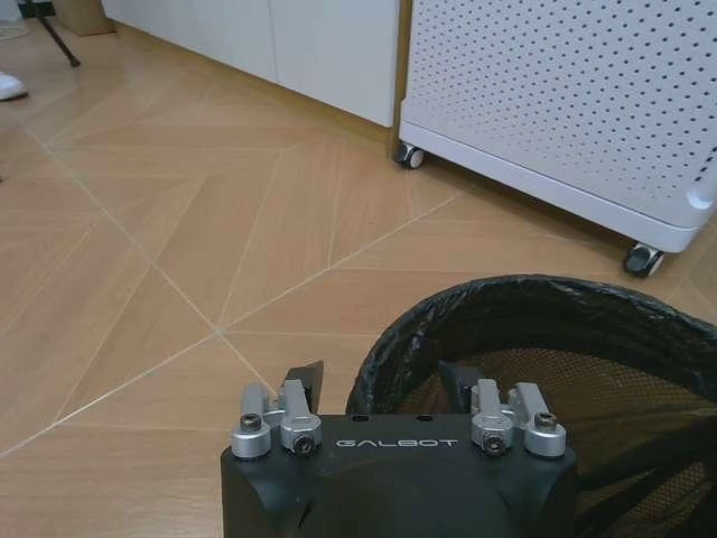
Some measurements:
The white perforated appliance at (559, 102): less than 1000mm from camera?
yes
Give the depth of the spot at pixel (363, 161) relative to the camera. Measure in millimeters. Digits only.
974
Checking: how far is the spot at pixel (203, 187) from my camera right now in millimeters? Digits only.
876
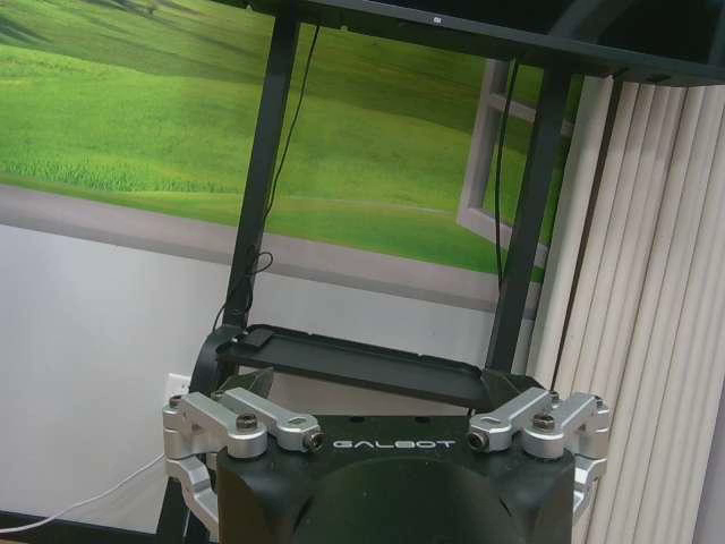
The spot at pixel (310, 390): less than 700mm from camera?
no
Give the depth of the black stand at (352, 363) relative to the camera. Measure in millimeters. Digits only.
763
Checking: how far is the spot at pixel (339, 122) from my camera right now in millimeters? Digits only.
940
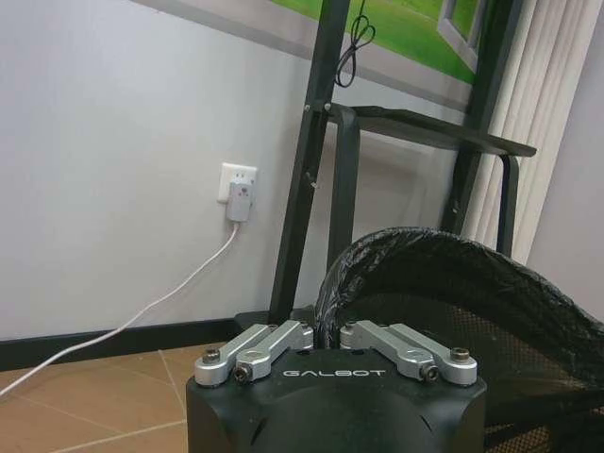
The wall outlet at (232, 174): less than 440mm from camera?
no
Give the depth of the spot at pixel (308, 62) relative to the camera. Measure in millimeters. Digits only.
841
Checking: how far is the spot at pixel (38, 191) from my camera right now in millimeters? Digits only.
641
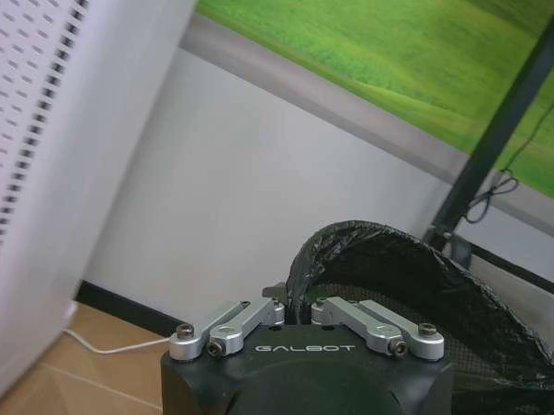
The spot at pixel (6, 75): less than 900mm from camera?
yes
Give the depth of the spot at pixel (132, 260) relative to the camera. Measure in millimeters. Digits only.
889
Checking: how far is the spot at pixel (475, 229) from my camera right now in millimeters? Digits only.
916
